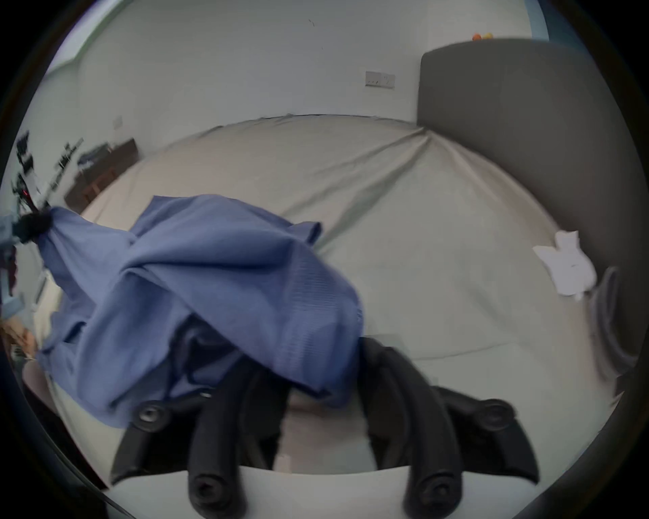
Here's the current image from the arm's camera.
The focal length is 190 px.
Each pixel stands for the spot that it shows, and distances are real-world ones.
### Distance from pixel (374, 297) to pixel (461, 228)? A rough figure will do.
15 cm

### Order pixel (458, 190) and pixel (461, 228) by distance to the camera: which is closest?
pixel (461, 228)

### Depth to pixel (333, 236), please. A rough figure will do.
19 cm

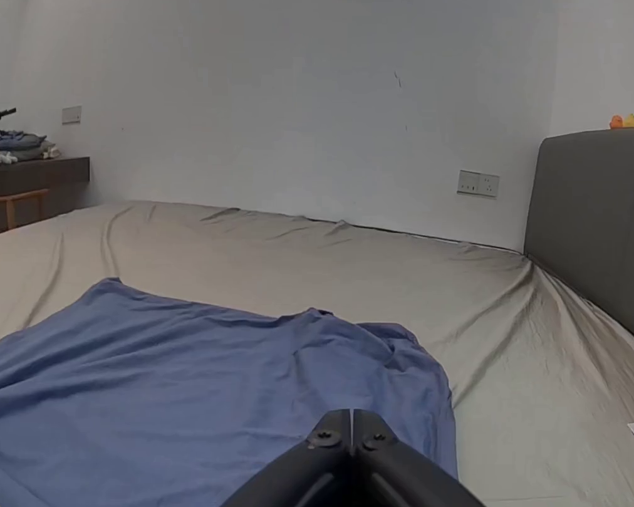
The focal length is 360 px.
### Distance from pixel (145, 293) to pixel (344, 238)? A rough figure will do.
77 cm

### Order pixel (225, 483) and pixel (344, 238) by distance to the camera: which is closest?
pixel (225, 483)

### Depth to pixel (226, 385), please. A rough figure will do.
44 cm

